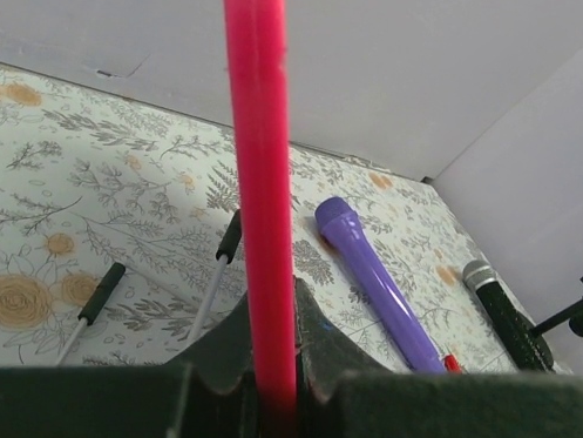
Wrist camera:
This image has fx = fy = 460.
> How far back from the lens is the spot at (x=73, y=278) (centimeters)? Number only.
30.8
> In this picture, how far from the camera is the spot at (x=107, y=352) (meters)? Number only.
0.289
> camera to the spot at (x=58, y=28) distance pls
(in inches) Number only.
17.1
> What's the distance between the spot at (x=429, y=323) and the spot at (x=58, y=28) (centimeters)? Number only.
53.3
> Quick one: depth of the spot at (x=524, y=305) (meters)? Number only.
0.886
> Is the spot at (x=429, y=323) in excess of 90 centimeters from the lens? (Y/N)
N
